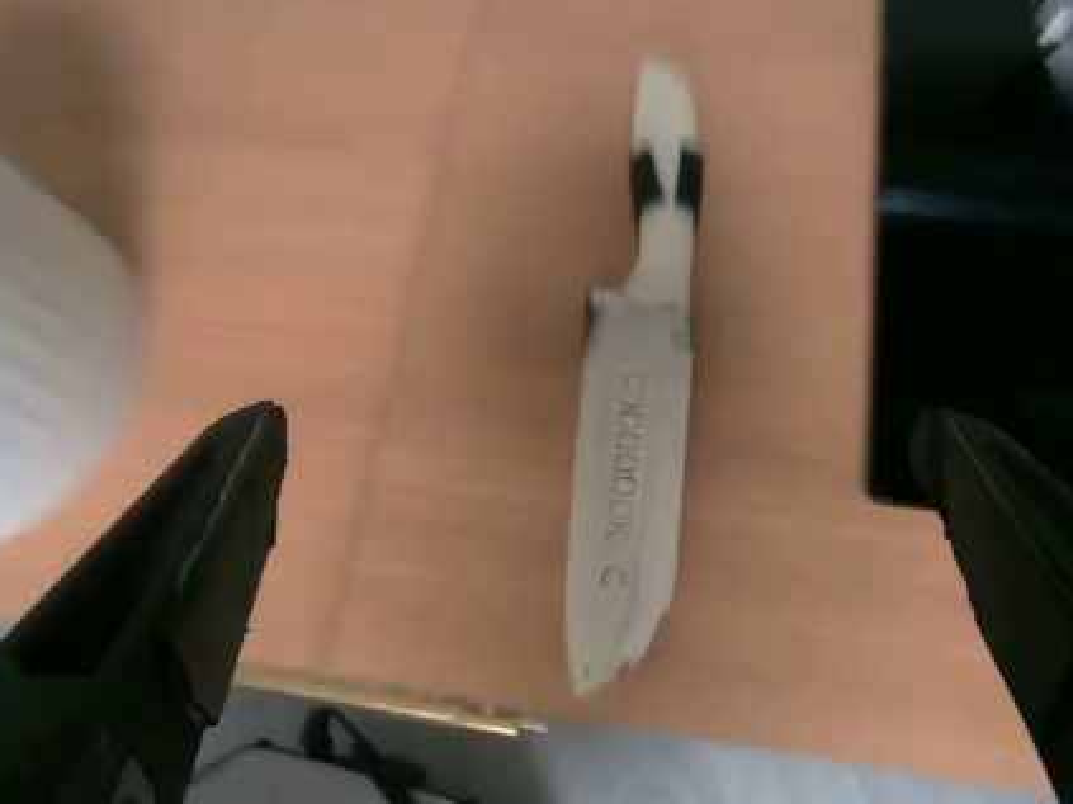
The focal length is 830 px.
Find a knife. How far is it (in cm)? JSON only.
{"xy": [630, 475], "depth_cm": 31.0}
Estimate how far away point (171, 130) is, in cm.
41.0
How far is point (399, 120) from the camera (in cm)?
39.6
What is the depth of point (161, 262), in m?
0.383
